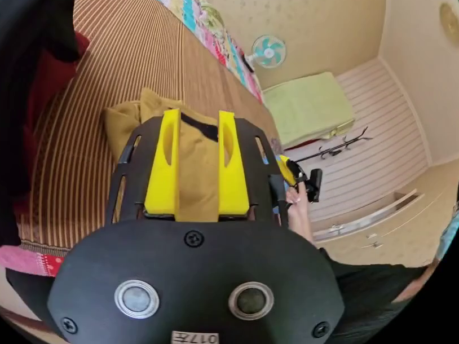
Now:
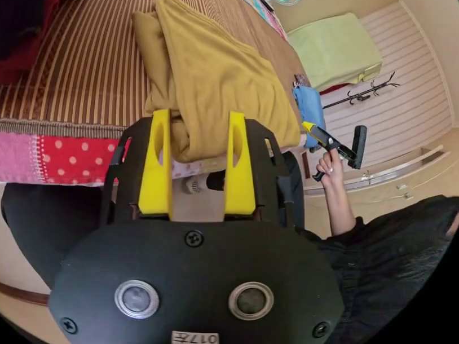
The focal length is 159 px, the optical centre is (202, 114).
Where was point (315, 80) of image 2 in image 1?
[287, 136]
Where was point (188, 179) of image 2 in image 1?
hidden
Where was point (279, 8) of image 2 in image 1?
[259, 69]
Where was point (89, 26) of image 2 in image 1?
[73, 143]
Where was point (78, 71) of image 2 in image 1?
[68, 195]
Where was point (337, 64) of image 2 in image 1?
[310, 122]
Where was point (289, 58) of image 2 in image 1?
[263, 124]
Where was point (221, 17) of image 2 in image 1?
[199, 102]
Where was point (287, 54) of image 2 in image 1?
[261, 121]
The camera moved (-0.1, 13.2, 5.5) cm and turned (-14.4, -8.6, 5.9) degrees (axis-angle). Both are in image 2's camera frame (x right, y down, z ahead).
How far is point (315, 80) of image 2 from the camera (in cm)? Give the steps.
In image 1: (287, 136)
Lens distortion: too large to triangulate
Depth by eye ≈ 176.5 cm
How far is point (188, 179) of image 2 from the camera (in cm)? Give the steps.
In image 1: hidden, so can't triangulate
Depth by eye ≈ 88.7 cm
